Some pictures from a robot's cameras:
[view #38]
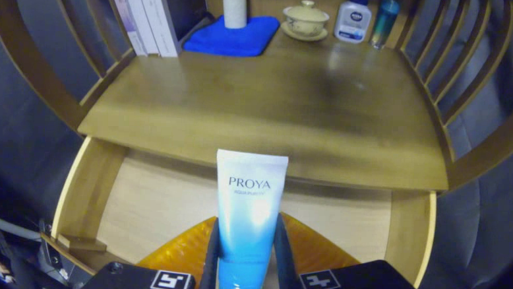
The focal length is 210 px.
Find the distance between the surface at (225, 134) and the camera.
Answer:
232 mm
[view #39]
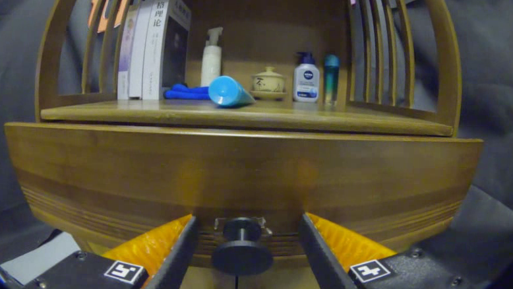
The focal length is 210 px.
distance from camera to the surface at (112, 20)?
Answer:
259 mm
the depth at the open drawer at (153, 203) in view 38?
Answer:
301 mm
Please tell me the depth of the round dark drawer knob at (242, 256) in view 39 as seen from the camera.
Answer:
114 mm
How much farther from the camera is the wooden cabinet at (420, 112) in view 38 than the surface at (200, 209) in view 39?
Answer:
97 mm
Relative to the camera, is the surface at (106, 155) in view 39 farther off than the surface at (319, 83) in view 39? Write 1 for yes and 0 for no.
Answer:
0
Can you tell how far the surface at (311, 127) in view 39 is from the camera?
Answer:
148 mm
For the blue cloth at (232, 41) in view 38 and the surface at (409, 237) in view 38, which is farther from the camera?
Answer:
the blue cloth at (232, 41) in view 38
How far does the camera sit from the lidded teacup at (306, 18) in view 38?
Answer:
285 mm
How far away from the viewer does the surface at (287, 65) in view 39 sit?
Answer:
482 mm
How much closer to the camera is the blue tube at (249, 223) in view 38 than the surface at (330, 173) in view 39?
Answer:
22 mm
